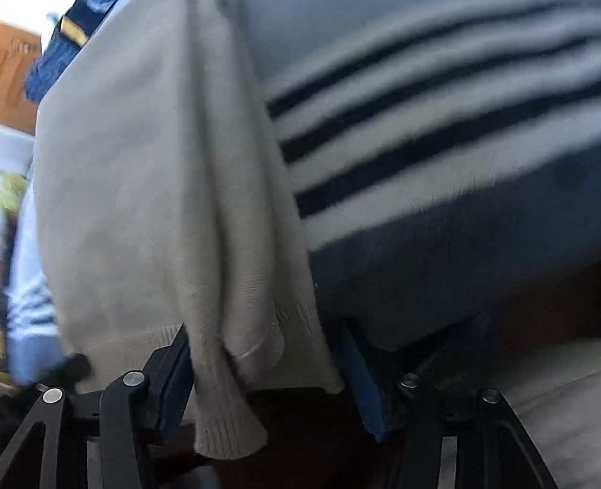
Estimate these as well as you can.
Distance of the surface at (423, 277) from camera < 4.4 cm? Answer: no
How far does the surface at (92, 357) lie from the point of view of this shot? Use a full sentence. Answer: Looking through the camera, the surface at (92, 357) is about 14.2 cm away.
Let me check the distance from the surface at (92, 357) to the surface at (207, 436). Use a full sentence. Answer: The segment joining the surface at (92, 357) and the surface at (207, 436) has a length of 11.1 cm.
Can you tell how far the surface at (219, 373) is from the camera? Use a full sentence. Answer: From where the picture was taken, the surface at (219, 373) is about 9.0 cm away.
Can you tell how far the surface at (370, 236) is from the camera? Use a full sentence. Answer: The photo places the surface at (370, 236) at a depth of 9.7 cm.
